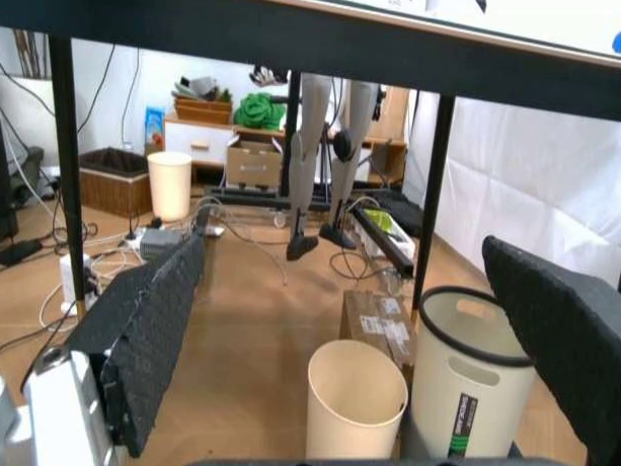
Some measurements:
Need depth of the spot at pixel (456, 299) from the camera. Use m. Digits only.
0.73
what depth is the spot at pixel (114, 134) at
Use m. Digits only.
2.43
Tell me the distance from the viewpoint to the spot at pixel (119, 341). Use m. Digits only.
0.07
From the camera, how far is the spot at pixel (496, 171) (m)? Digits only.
1.68
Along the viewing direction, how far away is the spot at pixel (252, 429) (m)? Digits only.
0.91
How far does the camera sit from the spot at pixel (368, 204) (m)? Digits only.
2.31
